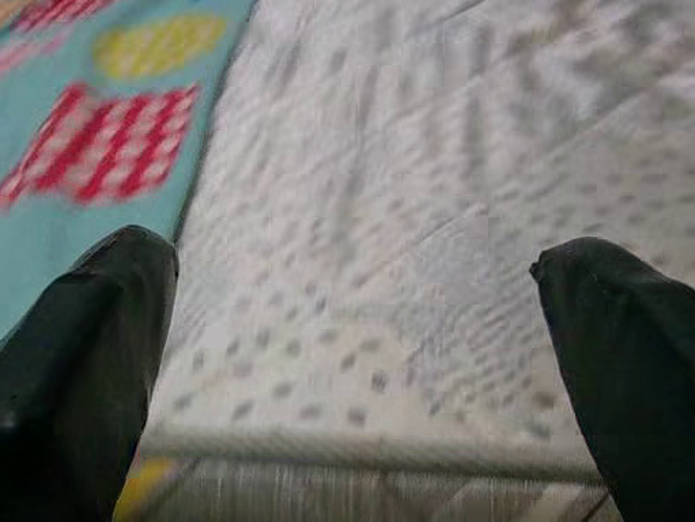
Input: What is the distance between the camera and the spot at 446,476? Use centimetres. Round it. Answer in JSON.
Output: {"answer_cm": 20}
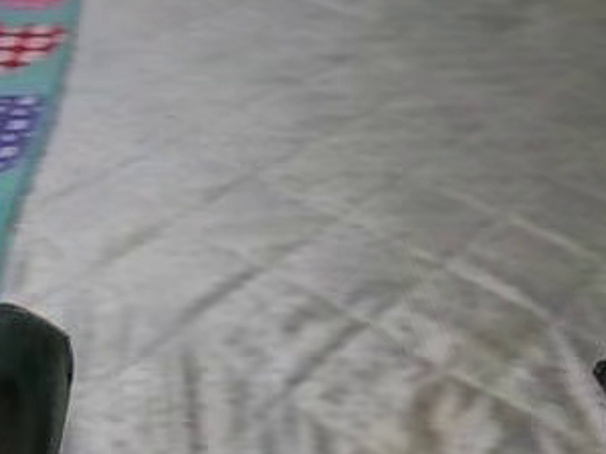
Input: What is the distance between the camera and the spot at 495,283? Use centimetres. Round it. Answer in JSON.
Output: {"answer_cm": 65}
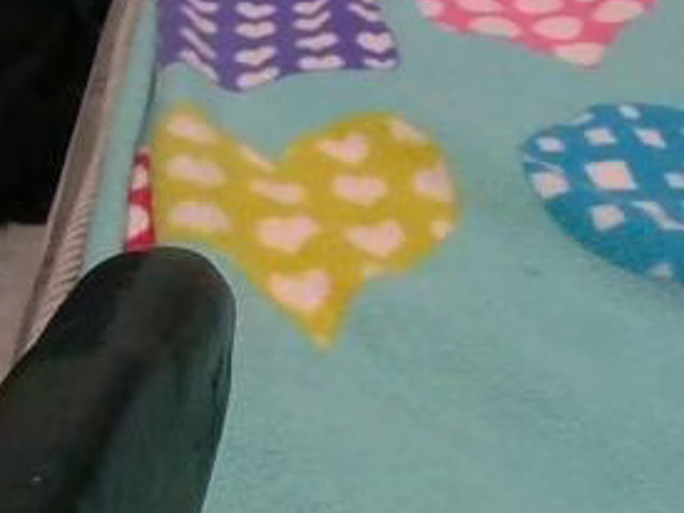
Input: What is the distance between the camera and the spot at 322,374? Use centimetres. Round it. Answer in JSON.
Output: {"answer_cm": 29}
